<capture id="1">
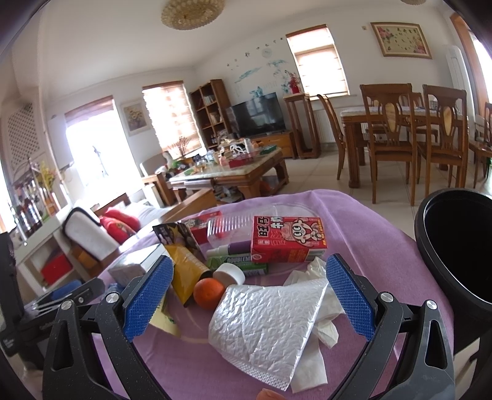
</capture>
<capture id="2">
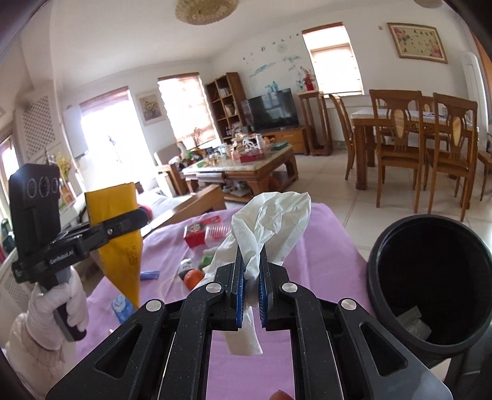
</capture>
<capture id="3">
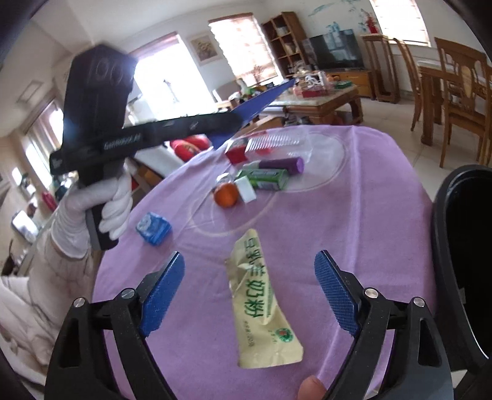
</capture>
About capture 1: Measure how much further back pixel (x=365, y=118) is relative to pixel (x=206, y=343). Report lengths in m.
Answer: 1.087
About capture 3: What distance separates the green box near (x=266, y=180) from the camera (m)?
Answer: 0.283
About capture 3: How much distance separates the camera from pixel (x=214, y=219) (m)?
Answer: 0.287
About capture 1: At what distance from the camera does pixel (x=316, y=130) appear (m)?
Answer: 2.881
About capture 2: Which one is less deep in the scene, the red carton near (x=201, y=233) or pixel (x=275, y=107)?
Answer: red carton near (x=201, y=233)
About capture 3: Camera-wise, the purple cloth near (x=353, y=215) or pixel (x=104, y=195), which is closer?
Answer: pixel (x=104, y=195)
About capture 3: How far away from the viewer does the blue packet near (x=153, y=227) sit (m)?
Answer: 0.292
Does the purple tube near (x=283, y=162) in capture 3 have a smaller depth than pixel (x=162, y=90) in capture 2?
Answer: yes
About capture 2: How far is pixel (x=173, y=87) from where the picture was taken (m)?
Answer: 3.172
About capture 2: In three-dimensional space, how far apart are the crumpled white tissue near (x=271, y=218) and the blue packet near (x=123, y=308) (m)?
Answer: 0.335
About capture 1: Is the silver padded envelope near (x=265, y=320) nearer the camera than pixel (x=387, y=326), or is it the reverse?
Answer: pixel (x=387, y=326)
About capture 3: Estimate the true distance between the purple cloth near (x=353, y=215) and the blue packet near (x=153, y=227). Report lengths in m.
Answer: 0.293
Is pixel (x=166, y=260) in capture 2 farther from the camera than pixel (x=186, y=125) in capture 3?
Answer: yes
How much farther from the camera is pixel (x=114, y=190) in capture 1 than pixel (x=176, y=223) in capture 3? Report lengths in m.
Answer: 2.317
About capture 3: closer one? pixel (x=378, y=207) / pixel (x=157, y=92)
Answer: pixel (x=378, y=207)
